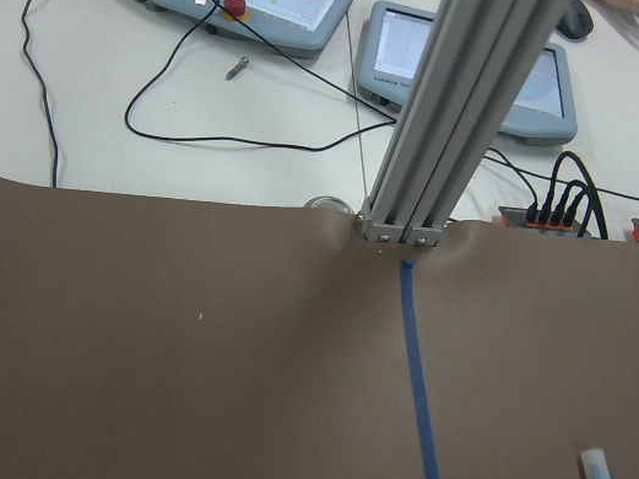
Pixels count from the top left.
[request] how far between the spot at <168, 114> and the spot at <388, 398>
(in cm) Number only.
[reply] 45.2
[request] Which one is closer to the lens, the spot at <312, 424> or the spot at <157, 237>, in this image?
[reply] spot at <312, 424>
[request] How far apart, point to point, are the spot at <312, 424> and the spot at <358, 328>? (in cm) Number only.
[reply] 8.5
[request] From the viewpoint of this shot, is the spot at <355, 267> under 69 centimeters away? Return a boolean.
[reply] true
